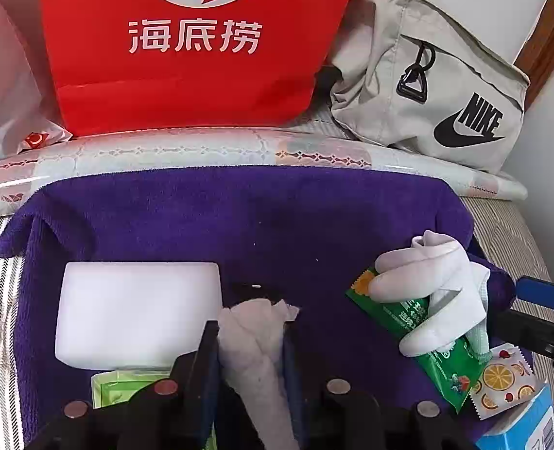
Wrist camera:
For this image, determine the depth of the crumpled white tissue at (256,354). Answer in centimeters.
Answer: It's about 11 cm away.
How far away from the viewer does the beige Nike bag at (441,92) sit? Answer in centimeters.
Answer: It's roughly 25 cm from the lens.
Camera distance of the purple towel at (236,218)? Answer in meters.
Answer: The camera is 0.19 m from the purple towel at (236,218).
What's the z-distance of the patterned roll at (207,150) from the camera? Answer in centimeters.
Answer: About 18 cm.
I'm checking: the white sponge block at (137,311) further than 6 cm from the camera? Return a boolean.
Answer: true
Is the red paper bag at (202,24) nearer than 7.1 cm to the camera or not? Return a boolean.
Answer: false
